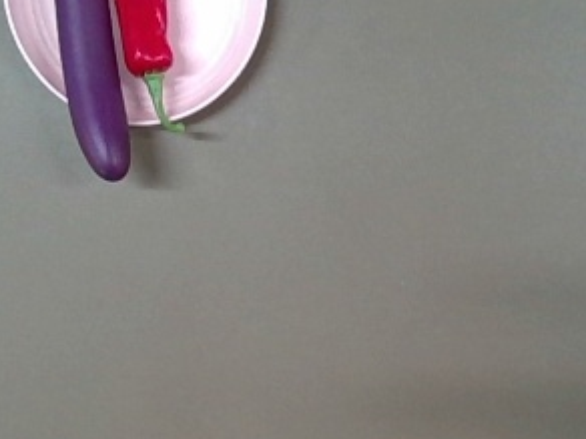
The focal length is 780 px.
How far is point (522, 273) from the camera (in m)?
0.633
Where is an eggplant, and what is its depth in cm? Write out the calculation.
Pixel: (89, 55)
Endpoints: (57, 12), (108, 6)
Apparent span = sqrt((108 - 57)^2 + (12 - 6)^2) = 51 px
Actual span: about 3.6 cm
Distance = focal length * actual span / apparent span = 780 * 3.6 / 51 = 55.1 cm
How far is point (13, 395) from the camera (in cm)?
67.1
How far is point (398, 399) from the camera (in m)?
0.659
